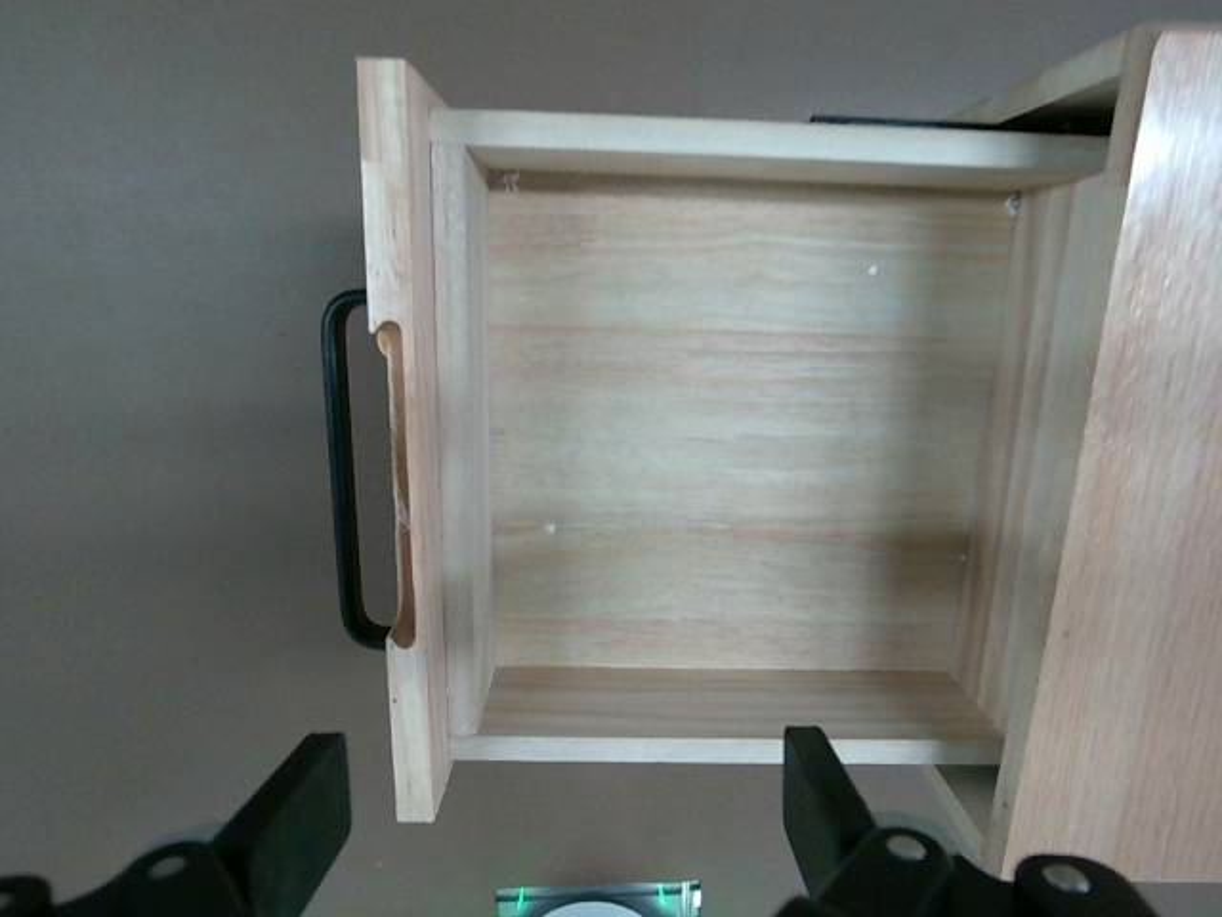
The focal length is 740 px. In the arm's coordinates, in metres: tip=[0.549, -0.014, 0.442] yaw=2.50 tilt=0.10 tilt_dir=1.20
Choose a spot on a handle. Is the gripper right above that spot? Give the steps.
Handle: at (367, 631)
Spot straight below the gripper: (578, 456)
Error right in the picture ~ -0.100 m
Error up in the picture ~ -0.070 m
Picture right, in the arm's axes = (cos(yaw), sin(yaw)) = (cos(2.50), sin(2.50)) = (-0.801, 0.598)
Picture up, in the arm's axes = (-sin(yaw), cos(yaw)) = (-0.598, -0.801)
Move = error right * picture right + error up * picture up = -0.100 * (-0.801, 0.598) + (-0.070) * (-0.598, -0.801) = (0.122, -0.004) m
New position = tip + move = (0.549, -0.014) + (0.122, -0.004) = (0.671, -0.018) m
Length of the move = sqrt(0.122**2 + (-0.004)**2) = 0.122 m
Lined up (within 0.02 m)? 0.122 >= 0.02, so no
